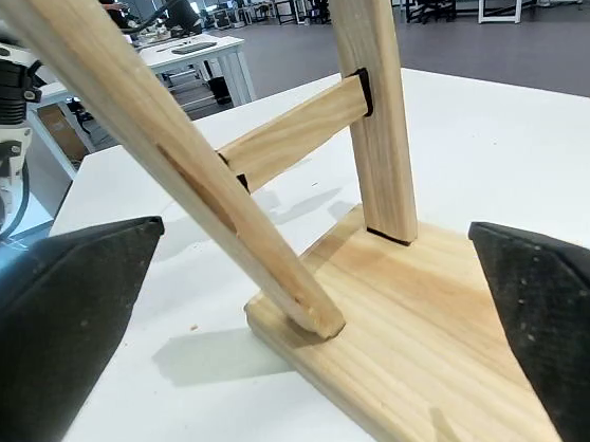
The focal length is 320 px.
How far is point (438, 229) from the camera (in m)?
0.236
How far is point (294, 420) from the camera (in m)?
0.172
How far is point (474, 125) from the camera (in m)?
0.413
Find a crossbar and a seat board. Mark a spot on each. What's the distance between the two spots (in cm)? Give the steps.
Crossbar: pixel (294, 134), depth ~ 16.9 cm
Seat board: pixel (426, 327), depth ~ 17.7 cm
Gap across the image ~ 12.7 cm
Depth gap = 17.7 - 16.9 = 0.8 cm
Distance = sqrt(gap across the image**2 + depth gap**2) = sqrt(12.7**2 + 0.8**2) = 12.7 cm
